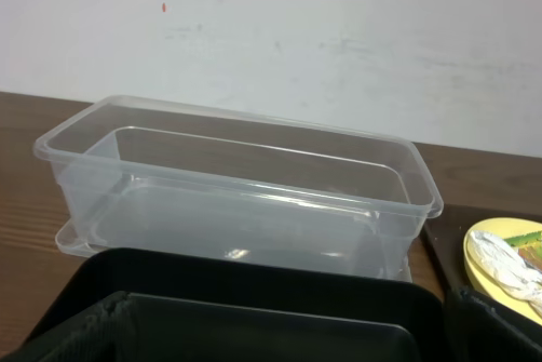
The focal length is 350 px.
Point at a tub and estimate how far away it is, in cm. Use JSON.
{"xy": [243, 193], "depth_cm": 25.9}
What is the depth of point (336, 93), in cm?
57.7
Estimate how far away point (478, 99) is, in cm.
57.7
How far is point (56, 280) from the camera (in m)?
0.285
